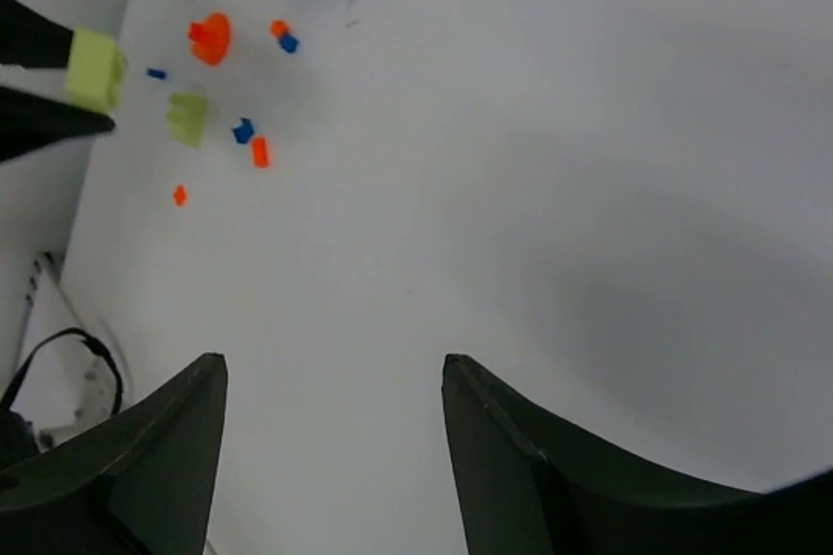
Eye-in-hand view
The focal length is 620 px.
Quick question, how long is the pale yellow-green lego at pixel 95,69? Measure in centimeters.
3.6 cm
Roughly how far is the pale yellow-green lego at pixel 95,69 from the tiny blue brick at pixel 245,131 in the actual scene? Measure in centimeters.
23.3 cm
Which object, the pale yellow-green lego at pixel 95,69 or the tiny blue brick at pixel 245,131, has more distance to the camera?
the tiny blue brick
